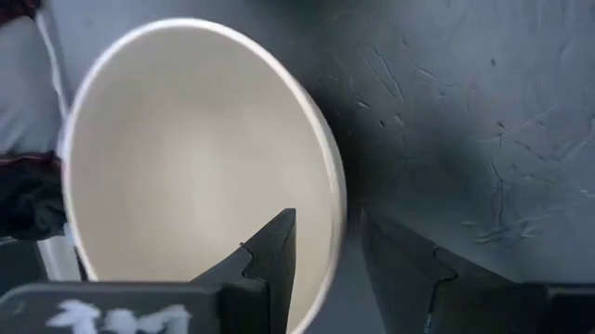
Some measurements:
| camera depth of the spot at [242, 152] | 17.9 cm |
| 3D dist the spot at [433, 131] to the spot at [35, 74] | 70.7 cm |
| range the spot at [488, 52] to the spot at [54, 85] | 71.4 cm |
| farthest of the spot at [54, 85] and the spot at [487, 299] | The spot at [54, 85] |
| range to the spot at [35, 74] | 55.4 cm |
